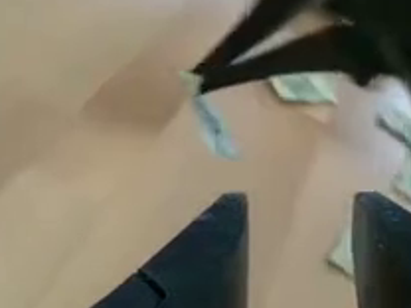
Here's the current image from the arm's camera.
Give me the depth of the point at column 406, row 162. No need to be exact. Don't use digits. Forty-seven centimetres
I want the one farther from the camera, the point at column 177, row 56 or the point at column 40, row 292. The point at column 177, row 56
Check whether the distance from the camera to the point at column 323, row 36 exceeds 20 centimetres. Yep
